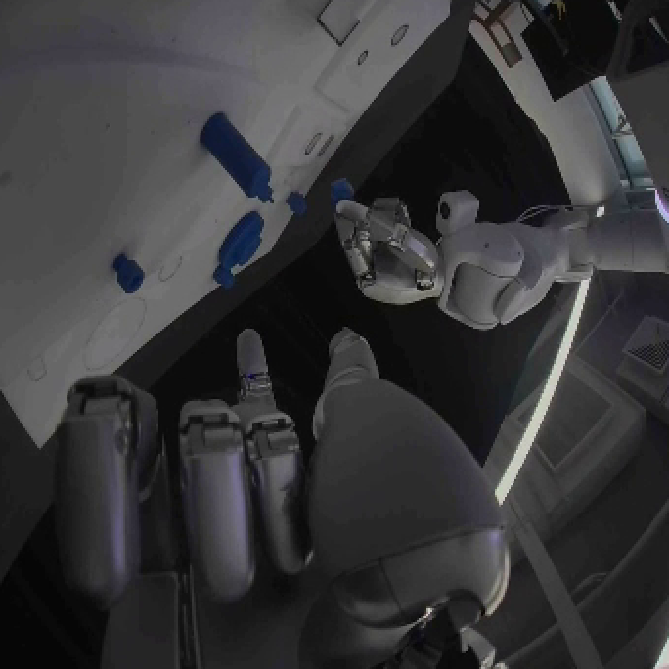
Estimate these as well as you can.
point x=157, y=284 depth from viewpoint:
18.5 centimetres.
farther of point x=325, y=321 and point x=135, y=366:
Point x=325, y=321.
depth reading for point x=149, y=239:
12.4 centimetres.
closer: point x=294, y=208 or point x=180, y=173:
Point x=180, y=173.
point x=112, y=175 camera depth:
7.4 centimetres.
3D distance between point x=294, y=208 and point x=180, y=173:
22.5 centimetres.
